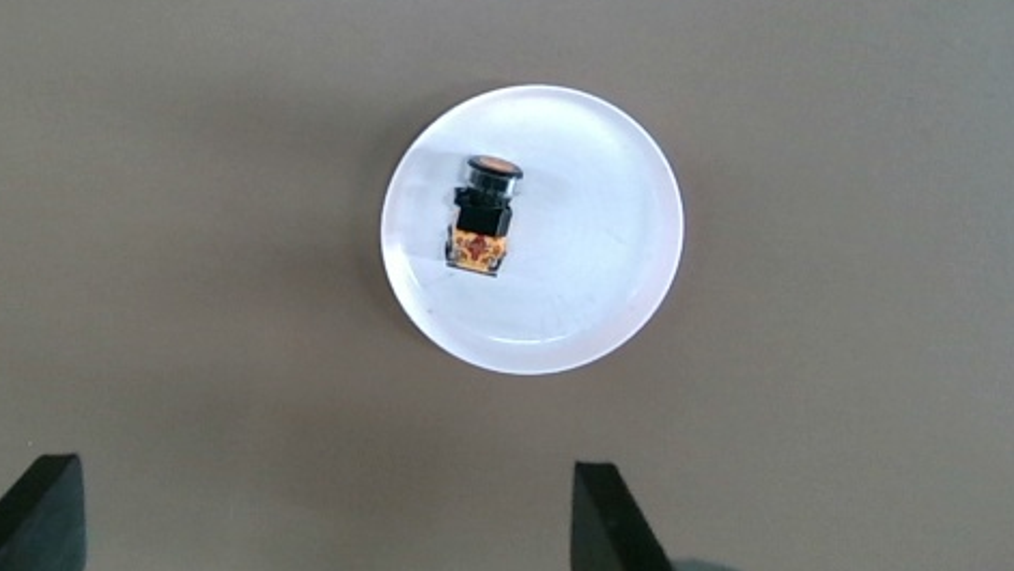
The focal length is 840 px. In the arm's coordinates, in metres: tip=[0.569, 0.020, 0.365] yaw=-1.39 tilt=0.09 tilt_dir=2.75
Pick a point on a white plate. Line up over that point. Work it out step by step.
White plate: at (588, 270)
Spot straight below the gripper: (395, 163)
Gap right in the image ≈ 0.122 m
Gap up in the image ≈ -0.070 m
Image right, in the arm's axes = (cos(yaw), sin(yaw)) = (cos(-1.39), sin(-1.39)) = (0.180, -0.984)
Image up, in the arm's axes = (-sin(yaw), cos(yaw)) = (0.984, 0.180)
Move = gap right × image right + gap up × image up = 0.122 × (0.180, -0.984) + (-0.070) × (0.984, 0.180) = (-0.047, -0.133) m
New position = tip + move = (0.569, 0.020) + (-0.047, -0.133) = (0.522, -0.113) m
Distance to move = √((-0.047)² + (-0.133)²) = 0.141 m
Lined up already (within 0.02 m)? 0.141 ≥ 0.02, so no
